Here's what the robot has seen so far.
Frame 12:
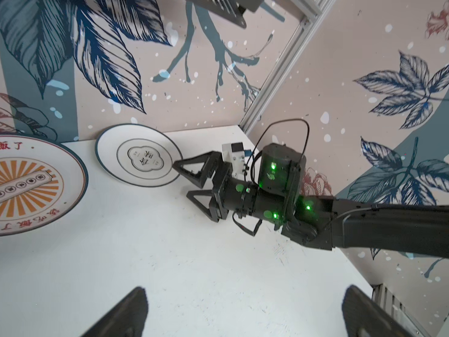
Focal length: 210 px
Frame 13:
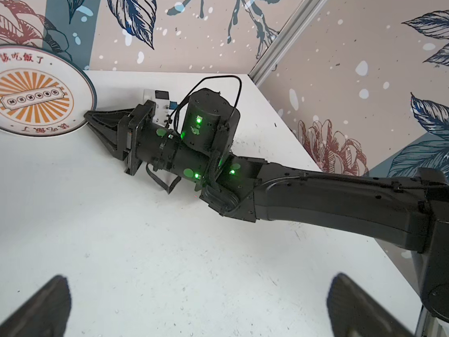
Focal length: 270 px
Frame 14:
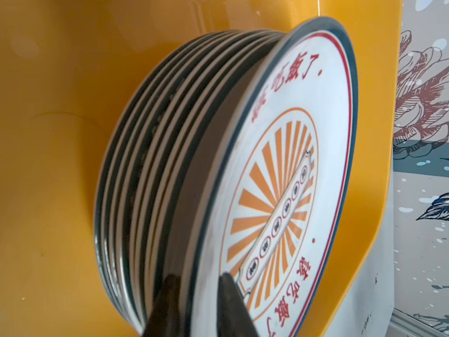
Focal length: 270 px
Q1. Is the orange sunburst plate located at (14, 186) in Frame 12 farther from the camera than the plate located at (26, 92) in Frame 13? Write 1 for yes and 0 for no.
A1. 0

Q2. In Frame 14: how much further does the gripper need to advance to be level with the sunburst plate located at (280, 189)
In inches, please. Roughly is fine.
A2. 2 inches.

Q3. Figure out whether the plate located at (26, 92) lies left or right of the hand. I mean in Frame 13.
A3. Left.

